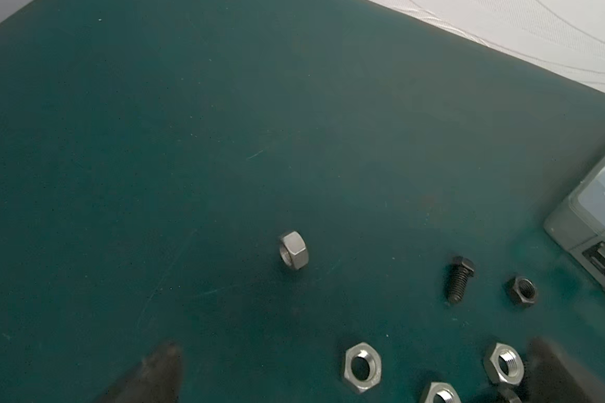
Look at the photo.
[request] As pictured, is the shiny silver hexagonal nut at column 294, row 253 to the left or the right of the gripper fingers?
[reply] left
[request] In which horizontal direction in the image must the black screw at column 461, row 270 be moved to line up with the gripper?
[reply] left
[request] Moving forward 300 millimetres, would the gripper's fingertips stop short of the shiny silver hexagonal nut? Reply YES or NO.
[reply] NO
